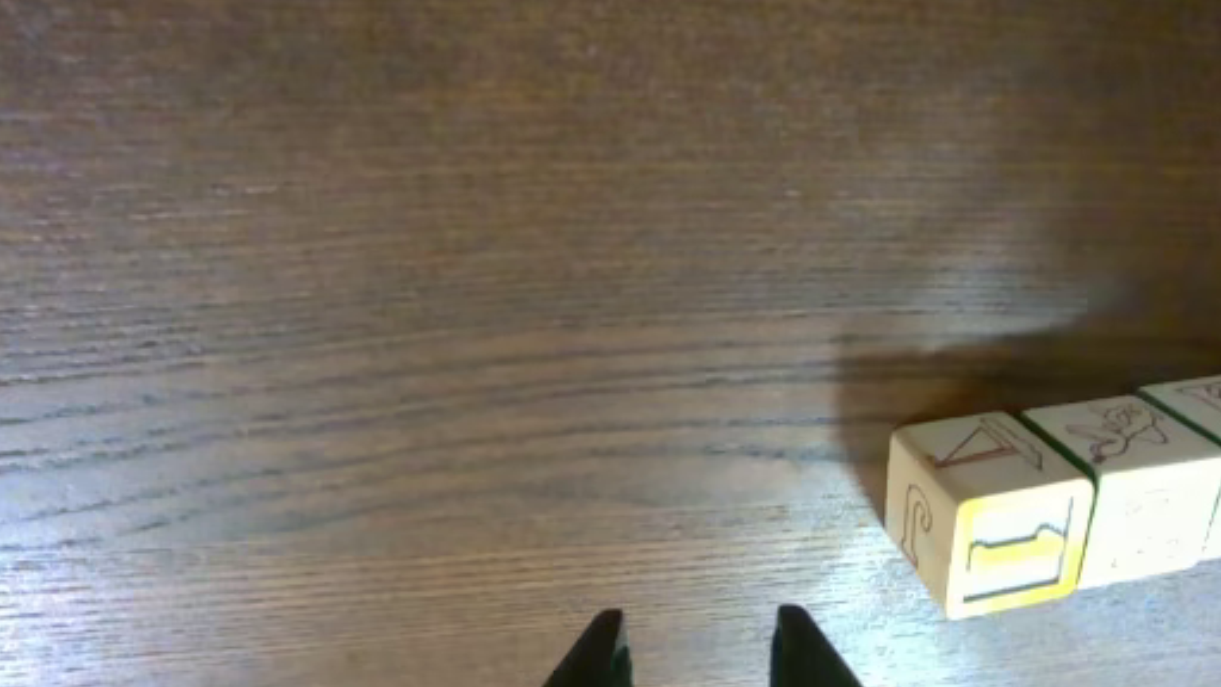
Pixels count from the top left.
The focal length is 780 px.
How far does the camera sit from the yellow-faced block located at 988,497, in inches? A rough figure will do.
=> 6 in
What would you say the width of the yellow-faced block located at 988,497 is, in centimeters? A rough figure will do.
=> 4 cm
